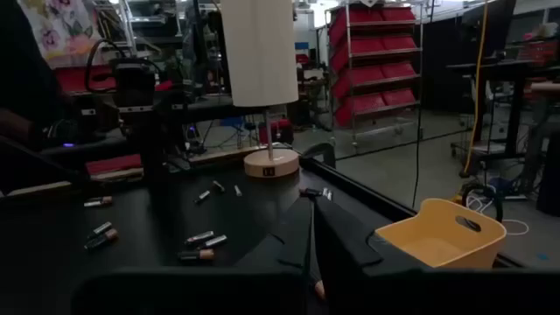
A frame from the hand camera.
Given the point at <495, 139> and the point at <162, 262>, the farther one from the lens is the point at <495, 139>.
Comparing the point at <246, 24> and the point at <540, 121>, the more distant object is the point at <540, 121>.
From the viewpoint of this photo, the point at <408, 14> is 3.54 m away.
In this image, the depth of the point at <346, 24> is roughly 3.27 m.
The camera's distance to the point at <184, 210> comes out to 0.55 m.
